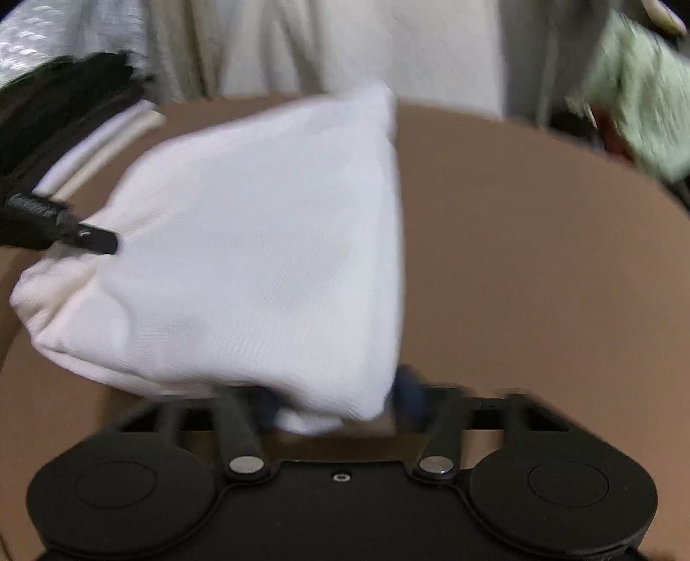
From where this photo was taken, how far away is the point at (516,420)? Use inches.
2.8 inches.
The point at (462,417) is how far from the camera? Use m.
0.076 meters.
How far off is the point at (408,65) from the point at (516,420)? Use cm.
82.8 centimeters.
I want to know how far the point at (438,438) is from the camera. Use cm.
6.7 centimeters.
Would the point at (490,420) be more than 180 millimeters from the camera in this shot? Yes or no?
No.
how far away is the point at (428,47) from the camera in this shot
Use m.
0.582 meters.
